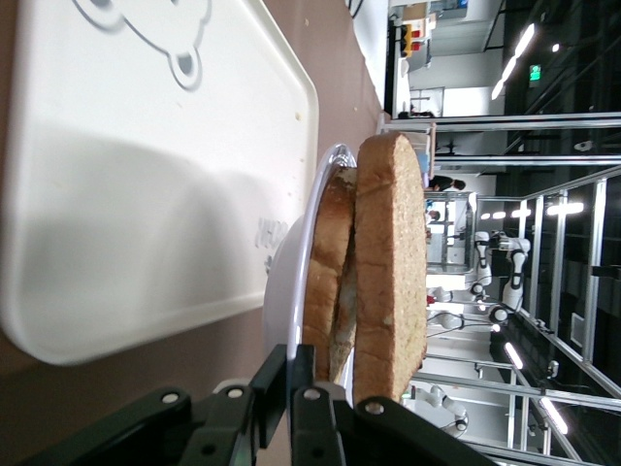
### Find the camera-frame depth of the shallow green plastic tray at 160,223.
not in this picture

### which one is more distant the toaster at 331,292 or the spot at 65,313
not in this picture

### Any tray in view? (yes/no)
yes

